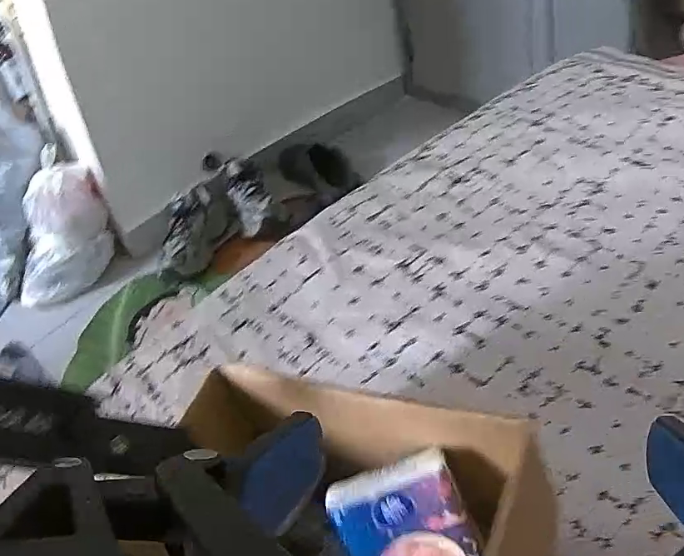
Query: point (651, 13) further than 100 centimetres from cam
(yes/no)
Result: no
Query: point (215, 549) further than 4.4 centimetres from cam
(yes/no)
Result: yes
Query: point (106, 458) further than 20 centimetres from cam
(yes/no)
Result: no
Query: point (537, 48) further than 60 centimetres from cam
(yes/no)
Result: yes
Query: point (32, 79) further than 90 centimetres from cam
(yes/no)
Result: yes
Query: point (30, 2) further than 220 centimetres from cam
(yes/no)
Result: no
